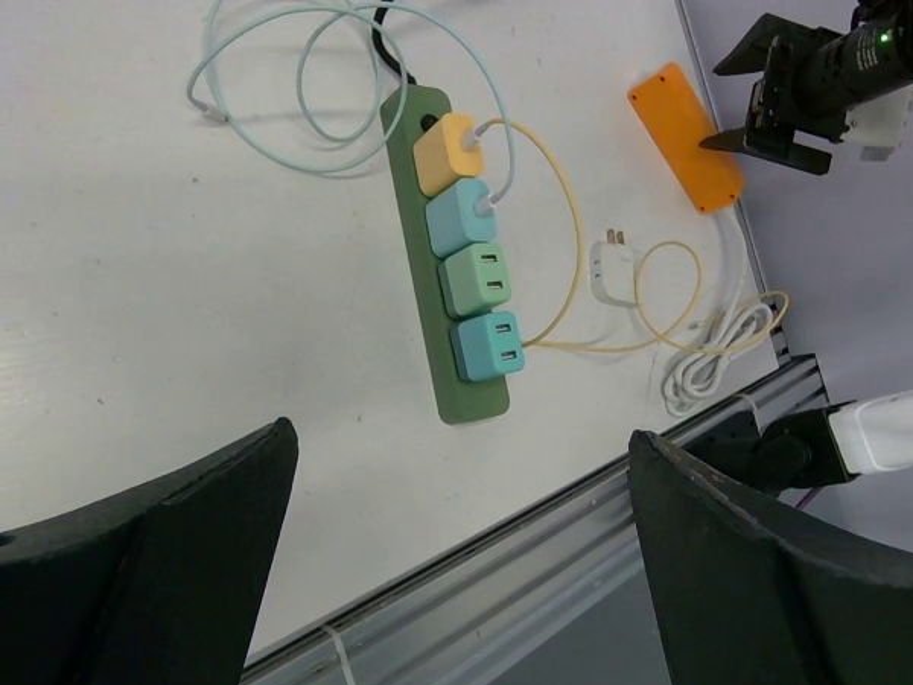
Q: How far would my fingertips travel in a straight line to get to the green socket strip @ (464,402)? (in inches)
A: approx. 11 in
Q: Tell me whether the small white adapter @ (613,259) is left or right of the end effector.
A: right
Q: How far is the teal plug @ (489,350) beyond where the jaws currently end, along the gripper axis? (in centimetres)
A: approx. 17 cm
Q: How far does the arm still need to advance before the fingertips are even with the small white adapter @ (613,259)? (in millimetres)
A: approx. 351 mm
